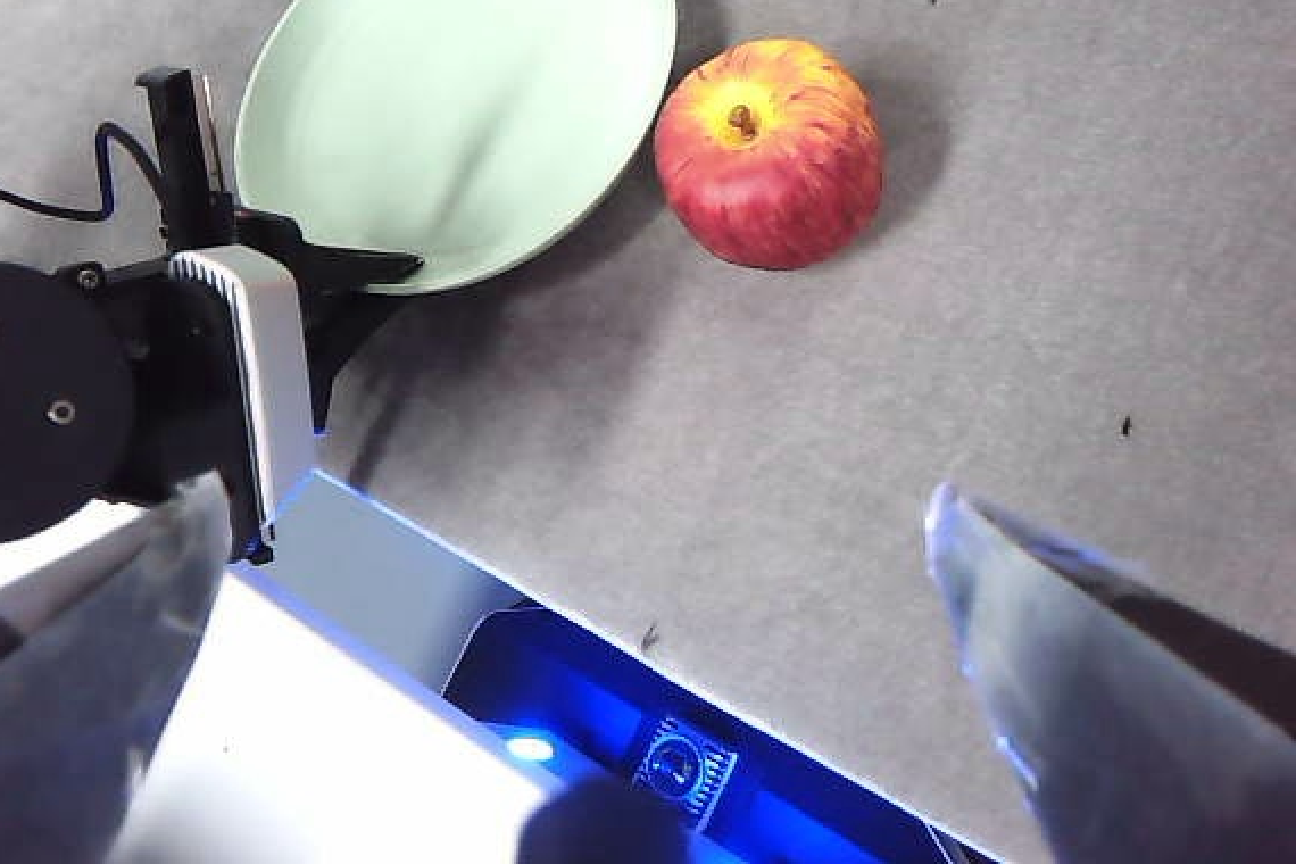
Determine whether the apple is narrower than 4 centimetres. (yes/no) no
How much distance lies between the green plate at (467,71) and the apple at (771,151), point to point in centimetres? about 18.8 centimetres
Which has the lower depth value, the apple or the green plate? the apple
